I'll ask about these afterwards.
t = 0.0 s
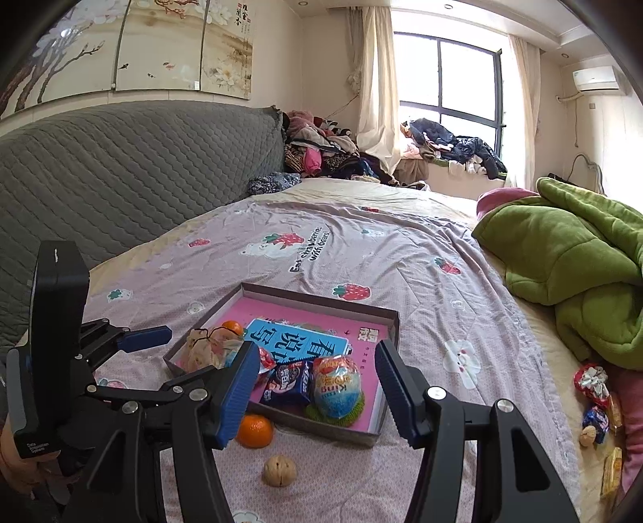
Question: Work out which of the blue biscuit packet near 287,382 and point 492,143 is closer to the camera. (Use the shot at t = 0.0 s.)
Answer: I'd say the blue biscuit packet near 287,382.

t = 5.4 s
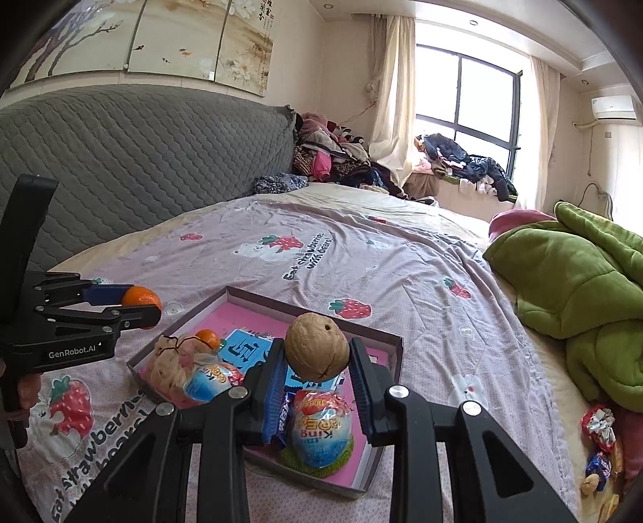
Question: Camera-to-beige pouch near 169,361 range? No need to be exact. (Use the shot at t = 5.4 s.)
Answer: Maybe 23 centimeters.

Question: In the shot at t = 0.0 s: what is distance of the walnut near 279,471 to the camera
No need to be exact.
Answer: Depth: 18 centimeters.

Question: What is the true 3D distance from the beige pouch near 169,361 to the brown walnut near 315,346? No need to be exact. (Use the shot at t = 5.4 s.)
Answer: roughly 21 centimeters

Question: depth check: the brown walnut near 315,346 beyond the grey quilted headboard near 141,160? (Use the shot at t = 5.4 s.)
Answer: no

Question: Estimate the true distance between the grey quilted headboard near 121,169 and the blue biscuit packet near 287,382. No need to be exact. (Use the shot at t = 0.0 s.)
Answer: Around 90 centimeters, point to point.

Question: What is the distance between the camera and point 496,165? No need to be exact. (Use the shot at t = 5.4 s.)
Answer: It's roughly 212 centimeters from the lens.

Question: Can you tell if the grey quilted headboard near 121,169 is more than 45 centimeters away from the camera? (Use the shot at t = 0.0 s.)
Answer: yes

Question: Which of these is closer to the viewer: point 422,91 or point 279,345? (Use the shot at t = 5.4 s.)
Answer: Pretty sure it's point 279,345.

